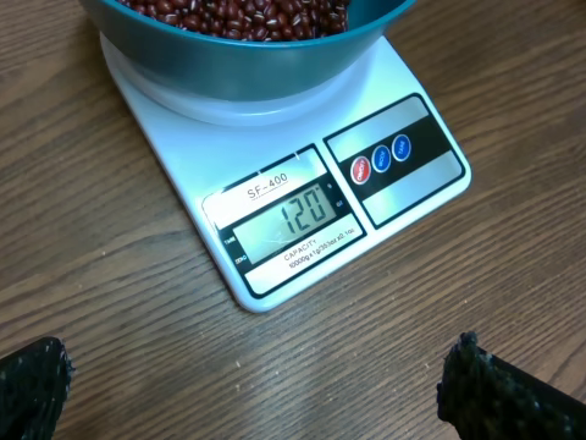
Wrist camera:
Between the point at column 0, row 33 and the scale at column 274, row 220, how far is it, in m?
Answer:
0.197 m
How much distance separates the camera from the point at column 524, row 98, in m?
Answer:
0.277 m
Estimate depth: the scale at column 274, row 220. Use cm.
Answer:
19.9 cm
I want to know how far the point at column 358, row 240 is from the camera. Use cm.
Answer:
20.8 cm
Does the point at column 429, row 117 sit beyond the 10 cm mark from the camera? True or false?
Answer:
true
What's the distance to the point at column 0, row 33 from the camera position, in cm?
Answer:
21.9 cm
